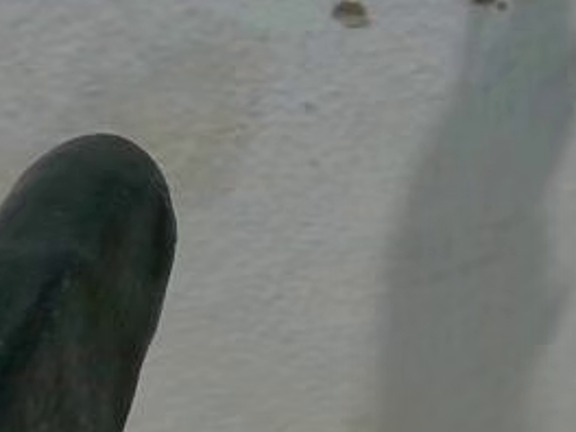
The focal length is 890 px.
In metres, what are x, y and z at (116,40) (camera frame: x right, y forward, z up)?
(-0.039, 0.205, 0.040)

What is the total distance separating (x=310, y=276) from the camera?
0.241 meters

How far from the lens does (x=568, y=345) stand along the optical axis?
0.867 feet

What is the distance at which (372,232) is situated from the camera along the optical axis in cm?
23.7

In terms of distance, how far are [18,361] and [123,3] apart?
0.148 m

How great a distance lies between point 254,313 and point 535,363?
89 millimetres

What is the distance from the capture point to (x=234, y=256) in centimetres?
23.5

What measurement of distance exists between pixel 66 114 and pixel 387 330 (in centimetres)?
10.6

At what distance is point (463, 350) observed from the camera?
26.0 centimetres

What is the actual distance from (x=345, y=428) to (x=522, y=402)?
2.20 inches

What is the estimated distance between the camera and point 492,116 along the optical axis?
22.6 centimetres

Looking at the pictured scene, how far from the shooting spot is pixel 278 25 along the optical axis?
0.209 meters

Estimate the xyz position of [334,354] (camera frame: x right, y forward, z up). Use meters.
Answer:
(0.014, 0.255, -0.039)

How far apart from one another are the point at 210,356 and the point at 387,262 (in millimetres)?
55

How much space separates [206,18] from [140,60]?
0.059 feet

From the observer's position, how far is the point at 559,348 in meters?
0.264

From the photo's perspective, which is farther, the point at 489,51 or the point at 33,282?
the point at 489,51

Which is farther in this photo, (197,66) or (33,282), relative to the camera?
(197,66)

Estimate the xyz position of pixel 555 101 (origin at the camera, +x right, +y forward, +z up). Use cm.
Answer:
(7.0, 22.5, 3.0)

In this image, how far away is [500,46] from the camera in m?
0.217

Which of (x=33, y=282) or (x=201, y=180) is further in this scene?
(x=201, y=180)
